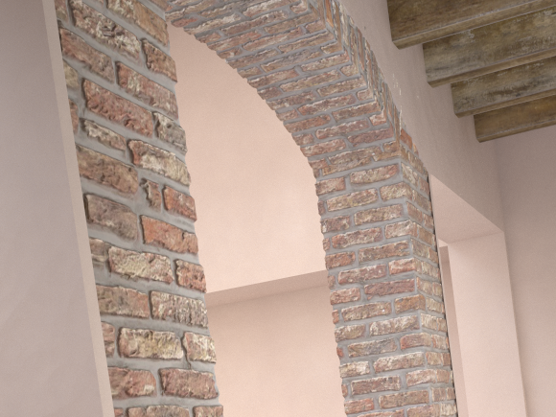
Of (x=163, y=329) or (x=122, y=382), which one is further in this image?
(x=163, y=329)

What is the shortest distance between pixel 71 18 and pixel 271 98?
1815mm

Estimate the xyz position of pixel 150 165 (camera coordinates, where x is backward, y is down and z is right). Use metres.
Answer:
(-1.95, -0.08, -0.26)

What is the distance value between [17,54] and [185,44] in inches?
215

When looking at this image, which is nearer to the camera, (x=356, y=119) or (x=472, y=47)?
(x=356, y=119)

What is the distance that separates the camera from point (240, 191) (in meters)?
6.76

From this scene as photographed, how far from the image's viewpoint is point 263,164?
6.71m

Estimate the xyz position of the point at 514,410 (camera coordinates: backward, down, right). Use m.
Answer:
(-5.53, 1.28, 1.55)

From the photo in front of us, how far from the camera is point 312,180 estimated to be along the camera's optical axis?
21.4 feet

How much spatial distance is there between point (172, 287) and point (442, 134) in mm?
2889

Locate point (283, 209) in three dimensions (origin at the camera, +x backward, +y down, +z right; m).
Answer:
(-6.59, 0.01, 0.04)

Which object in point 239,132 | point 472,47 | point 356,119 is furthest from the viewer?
point 239,132

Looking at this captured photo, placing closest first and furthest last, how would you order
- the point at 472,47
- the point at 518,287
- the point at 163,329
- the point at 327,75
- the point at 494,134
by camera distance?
the point at 163,329 < the point at 327,75 < the point at 472,47 < the point at 494,134 < the point at 518,287

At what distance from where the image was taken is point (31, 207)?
1701mm

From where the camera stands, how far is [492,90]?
191 inches

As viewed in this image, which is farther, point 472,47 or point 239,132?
point 239,132

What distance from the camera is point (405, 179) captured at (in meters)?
3.80

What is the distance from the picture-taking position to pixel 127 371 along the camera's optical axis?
1679mm

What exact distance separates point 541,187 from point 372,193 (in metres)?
2.40

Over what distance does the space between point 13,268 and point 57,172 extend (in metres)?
0.20

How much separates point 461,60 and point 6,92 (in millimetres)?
2992

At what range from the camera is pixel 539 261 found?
18.8 ft

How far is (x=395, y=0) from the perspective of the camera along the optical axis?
3985 millimetres
